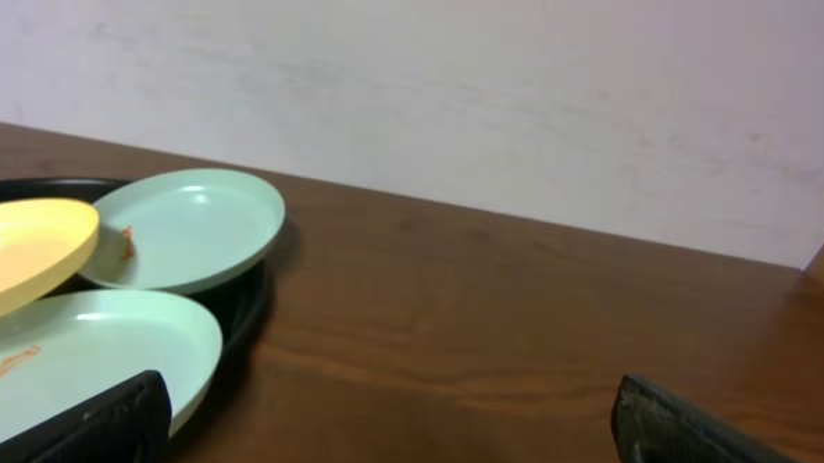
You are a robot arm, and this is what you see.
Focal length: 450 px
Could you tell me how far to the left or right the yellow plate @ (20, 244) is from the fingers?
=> Left 299 mm
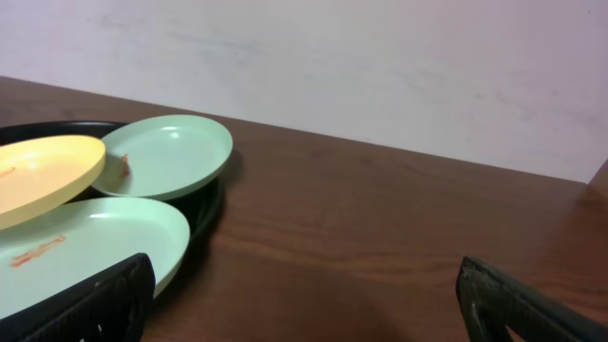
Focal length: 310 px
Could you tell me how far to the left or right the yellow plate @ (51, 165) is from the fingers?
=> Left 300 mm
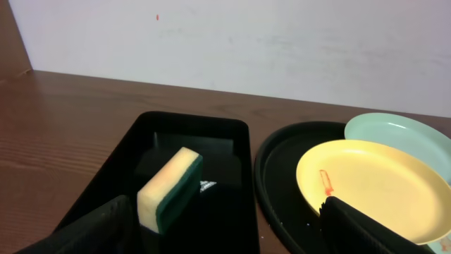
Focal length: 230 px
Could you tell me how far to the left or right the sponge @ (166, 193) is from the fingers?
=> Left 63 mm
